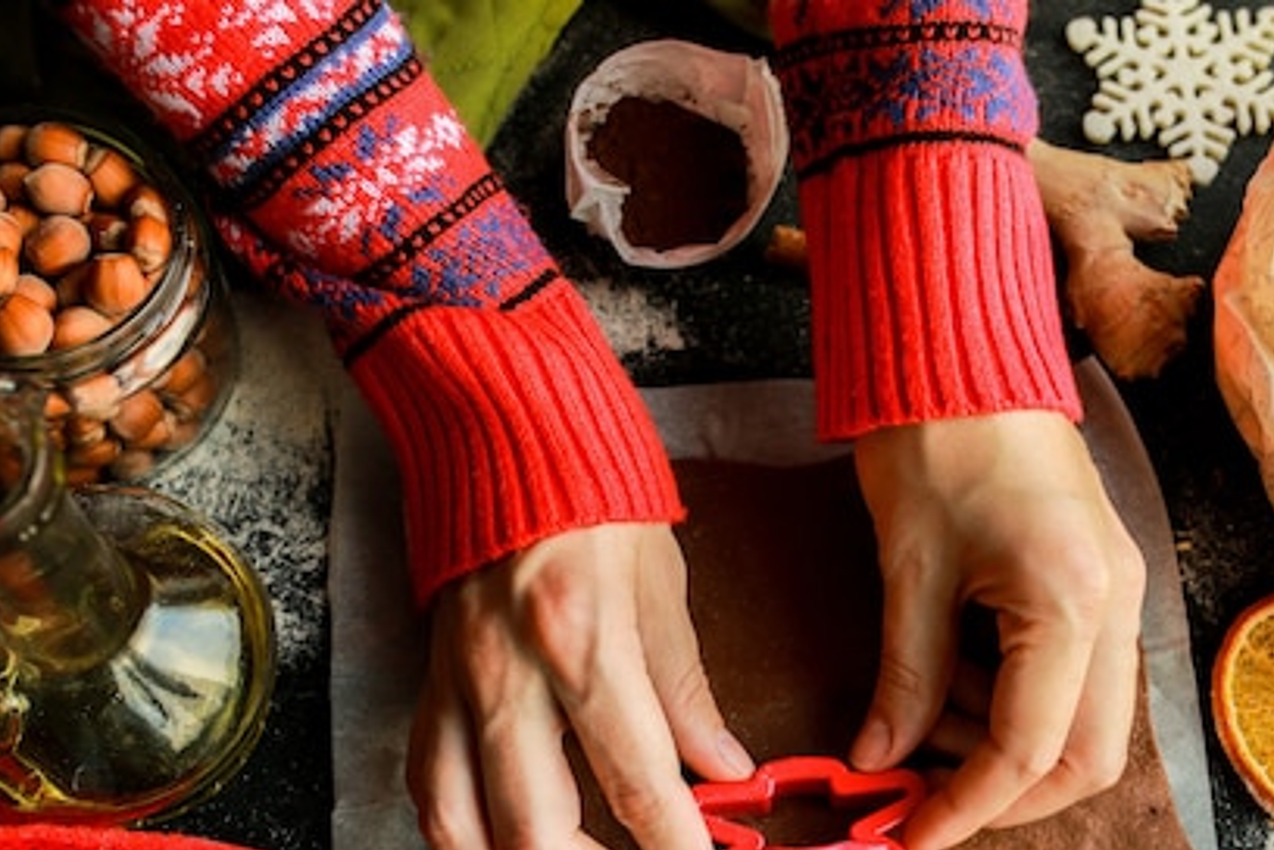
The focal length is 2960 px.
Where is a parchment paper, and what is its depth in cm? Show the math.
Location: (688, 432)
Edge pixels: (338, 732), (1181, 607)
Size in the image = √((1181 − 338)² + (732 − 607)²) = 852 px
True size ≈ 26.0 cm
Distance from the camera = focal length × true size / size in the image = 2960 × 26.0 / 852 = 90.3 cm
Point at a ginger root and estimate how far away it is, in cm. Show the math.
Location: (1100, 251)
Edge pixels: (779, 226), (1200, 276)
Size in the image = √((1200 − 779)² + (276 − 226)²) = 424 px
True size ≈ 13.2 cm
Distance from the camera = focal length × true size / size in the image = 2960 × 13.2 / 424 = 92.2 cm
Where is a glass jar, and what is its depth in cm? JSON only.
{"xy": [60, 285], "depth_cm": 84.3}
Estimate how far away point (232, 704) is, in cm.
86.9
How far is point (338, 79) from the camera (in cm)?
83.0
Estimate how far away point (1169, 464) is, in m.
0.930
